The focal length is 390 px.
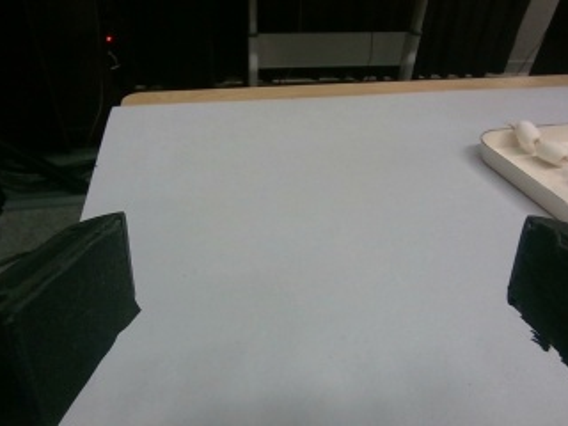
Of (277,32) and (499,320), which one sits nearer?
(499,320)

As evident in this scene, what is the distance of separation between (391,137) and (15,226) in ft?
4.104

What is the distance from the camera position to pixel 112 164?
31.0cm

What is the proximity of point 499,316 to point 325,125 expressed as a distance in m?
0.245

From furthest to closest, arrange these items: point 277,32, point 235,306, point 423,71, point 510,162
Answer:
point 423,71 → point 277,32 → point 510,162 → point 235,306

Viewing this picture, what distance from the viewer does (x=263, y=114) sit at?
404 millimetres

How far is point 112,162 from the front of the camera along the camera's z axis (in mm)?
312

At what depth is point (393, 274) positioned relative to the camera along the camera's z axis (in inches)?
9.12

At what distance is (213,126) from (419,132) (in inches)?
8.16

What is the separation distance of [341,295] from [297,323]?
0.106 ft

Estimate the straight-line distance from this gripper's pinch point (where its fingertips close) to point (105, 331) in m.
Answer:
0.061

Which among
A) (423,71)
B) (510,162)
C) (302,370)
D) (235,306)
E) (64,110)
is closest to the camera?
(302,370)

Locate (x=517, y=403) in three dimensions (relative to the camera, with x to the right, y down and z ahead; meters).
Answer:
(0.105, 0.086, 0.172)

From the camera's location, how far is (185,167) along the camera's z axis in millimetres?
312

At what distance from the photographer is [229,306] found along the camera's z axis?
0.675ft

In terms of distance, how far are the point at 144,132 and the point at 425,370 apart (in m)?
0.304

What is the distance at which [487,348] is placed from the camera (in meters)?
0.194

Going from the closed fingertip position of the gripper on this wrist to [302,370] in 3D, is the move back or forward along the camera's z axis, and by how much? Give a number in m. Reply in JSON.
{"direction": "forward", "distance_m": 0.067}

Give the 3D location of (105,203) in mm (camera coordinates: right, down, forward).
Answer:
(-126, -7, 270)

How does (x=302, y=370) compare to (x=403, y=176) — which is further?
(x=403, y=176)

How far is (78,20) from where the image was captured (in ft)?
4.044

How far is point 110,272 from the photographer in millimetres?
78

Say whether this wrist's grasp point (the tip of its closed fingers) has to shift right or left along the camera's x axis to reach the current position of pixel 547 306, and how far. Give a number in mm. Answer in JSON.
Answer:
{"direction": "right", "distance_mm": 42}

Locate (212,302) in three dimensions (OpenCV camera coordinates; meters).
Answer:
(-0.039, 0.048, 0.207)

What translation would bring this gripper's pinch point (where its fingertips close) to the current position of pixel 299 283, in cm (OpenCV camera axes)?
(-0.1, 3.4, 10.9)

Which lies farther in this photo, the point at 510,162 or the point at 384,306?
the point at 510,162

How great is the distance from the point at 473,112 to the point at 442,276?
281 millimetres
